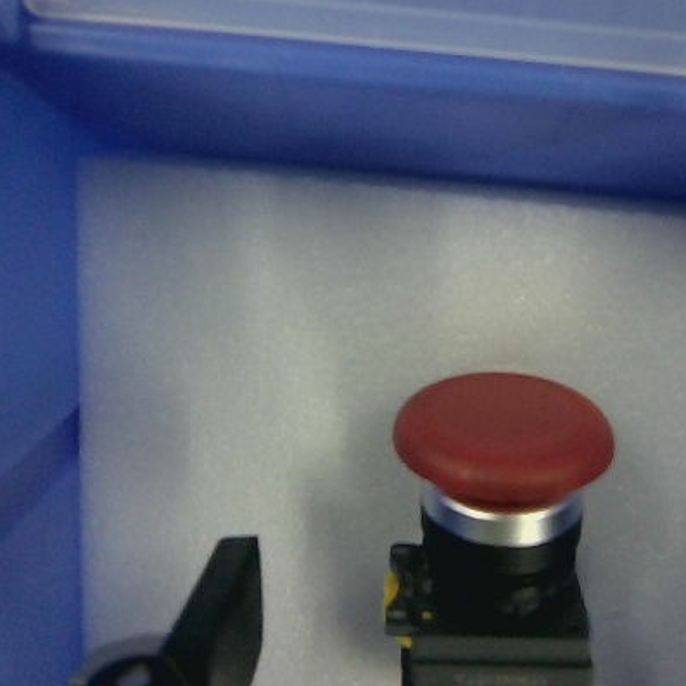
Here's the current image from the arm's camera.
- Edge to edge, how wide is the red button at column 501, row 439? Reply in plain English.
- roughly 4.0 cm
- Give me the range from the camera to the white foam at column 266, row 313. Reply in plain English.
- It's about 16.2 cm away.
